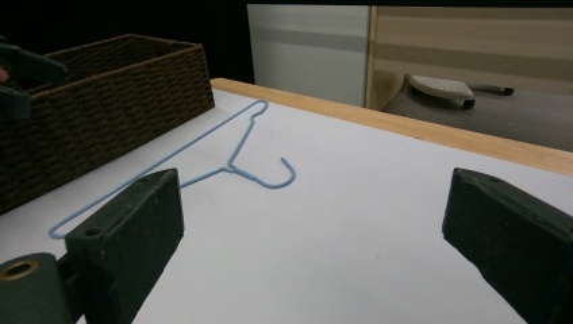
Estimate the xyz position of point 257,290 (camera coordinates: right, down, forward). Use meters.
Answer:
(-0.025, 0.114, 0.257)

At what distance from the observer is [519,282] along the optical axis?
0.069 metres

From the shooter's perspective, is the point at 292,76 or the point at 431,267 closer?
the point at 431,267

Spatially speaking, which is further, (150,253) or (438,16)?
(438,16)

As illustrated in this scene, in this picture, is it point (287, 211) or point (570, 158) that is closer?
point (287, 211)

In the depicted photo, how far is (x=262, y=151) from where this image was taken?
0.437m

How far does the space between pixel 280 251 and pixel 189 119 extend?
0.347 meters

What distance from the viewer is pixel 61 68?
12.06 inches

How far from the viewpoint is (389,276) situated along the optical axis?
0.847 feet

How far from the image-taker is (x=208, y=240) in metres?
0.308

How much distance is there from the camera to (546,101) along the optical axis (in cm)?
167.6

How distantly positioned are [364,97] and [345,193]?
1328 mm

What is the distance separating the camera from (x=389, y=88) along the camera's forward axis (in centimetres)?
178.5

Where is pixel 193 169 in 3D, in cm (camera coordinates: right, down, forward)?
(-13.0, 1.1, 41.6)

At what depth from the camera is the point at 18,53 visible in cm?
28.7

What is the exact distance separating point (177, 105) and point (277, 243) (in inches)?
13.15

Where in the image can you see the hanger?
[233,165]

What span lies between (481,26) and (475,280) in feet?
4.075
